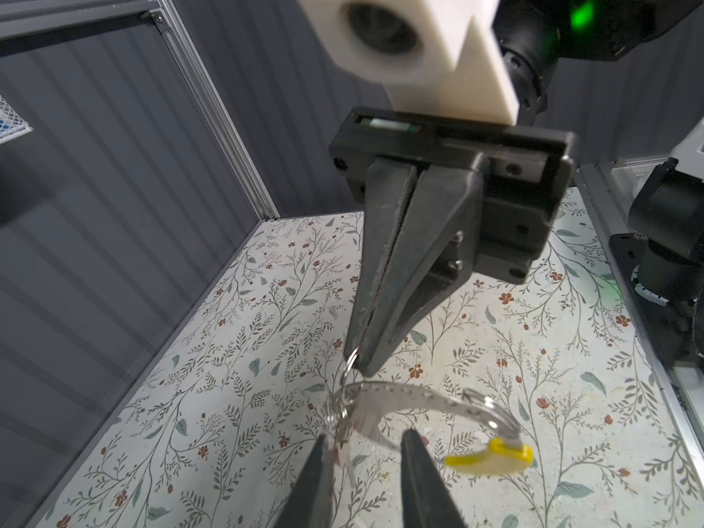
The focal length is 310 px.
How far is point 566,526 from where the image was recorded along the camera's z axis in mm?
252

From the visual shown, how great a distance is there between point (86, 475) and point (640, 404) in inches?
26.80

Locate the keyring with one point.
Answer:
(401, 390)

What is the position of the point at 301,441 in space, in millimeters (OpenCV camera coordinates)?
(-61, 202, 379)

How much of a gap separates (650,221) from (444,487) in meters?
0.38

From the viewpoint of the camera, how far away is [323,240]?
0.68m

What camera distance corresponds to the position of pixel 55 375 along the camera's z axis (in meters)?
0.47

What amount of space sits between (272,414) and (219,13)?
677 mm

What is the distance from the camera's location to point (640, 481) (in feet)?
0.84

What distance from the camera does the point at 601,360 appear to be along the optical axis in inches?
13.22

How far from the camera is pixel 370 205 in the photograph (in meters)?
0.13

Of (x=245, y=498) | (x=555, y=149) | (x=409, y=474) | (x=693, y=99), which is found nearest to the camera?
(x=409, y=474)

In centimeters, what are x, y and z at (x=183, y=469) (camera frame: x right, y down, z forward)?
(-21.3, 24.3, 40.1)

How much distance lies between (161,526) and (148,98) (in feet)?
2.12

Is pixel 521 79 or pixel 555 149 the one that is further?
pixel 521 79

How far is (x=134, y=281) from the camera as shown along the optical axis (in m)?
0.58

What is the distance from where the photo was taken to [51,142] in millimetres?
479

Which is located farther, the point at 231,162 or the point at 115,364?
the point at 231,162
